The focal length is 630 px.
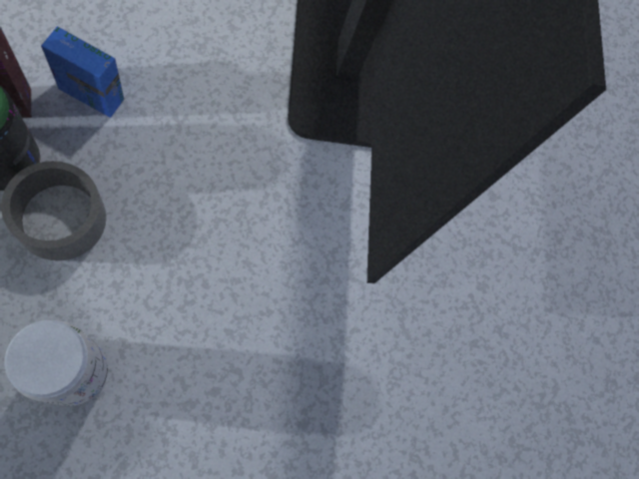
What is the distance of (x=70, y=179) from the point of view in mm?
659

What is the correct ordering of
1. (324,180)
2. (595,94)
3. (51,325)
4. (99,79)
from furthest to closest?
(324,180) > (99,79) > (51,325) > (595,94)

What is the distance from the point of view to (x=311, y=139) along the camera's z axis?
74.6 cm

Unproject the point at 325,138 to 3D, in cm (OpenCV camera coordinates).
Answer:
(0.8, -11.9, 74.4)

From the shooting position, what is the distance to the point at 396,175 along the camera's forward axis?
54.6cm

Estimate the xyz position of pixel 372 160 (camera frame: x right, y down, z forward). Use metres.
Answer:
(0.054, -0.081, 0.643)

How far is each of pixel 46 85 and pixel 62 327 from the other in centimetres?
32.4

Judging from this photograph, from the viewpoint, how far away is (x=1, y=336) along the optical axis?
62.6 cm

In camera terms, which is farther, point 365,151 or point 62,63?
point 365,151

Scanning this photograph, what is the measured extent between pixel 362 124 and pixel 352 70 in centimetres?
6.4

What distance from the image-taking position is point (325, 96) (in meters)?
0.759

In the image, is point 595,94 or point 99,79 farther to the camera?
point 99,79

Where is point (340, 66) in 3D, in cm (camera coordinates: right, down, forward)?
(2.5, -20.4, 74.3)

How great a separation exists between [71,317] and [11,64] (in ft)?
0.850

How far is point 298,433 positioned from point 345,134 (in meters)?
0.344

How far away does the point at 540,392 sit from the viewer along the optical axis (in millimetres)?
711

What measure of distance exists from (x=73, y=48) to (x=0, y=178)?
0.490 ft

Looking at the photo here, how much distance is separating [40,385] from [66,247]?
0.532 feet

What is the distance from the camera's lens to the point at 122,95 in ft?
2.324

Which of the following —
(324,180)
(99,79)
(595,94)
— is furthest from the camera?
(324,180)

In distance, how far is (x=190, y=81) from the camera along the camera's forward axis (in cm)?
74.3

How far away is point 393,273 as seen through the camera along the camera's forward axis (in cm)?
72.0

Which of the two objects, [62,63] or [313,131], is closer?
[62,63]
